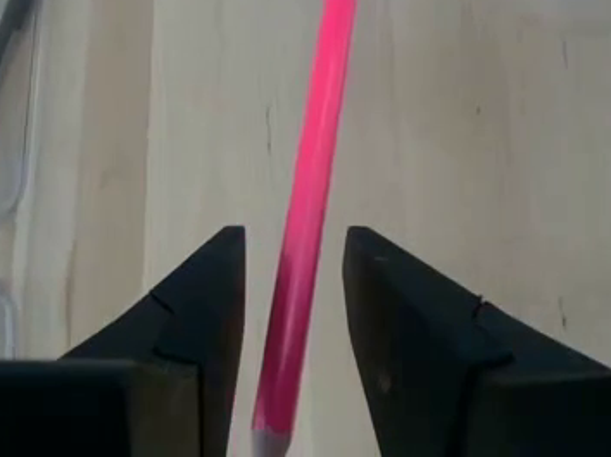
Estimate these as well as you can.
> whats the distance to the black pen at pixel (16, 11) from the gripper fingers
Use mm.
341 millimetres
